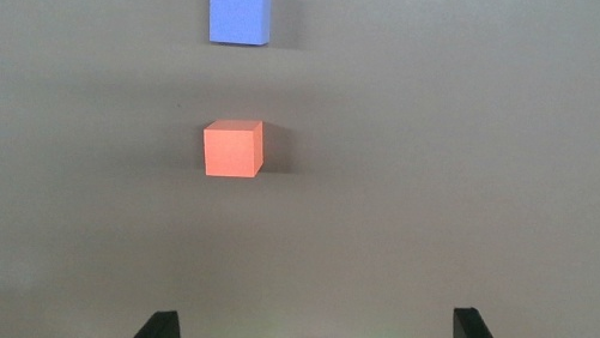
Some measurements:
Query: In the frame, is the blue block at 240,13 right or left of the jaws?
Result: left
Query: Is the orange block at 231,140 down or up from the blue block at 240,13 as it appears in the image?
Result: down
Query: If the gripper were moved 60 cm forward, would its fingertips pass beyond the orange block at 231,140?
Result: yes
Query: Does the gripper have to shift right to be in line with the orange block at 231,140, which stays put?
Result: no
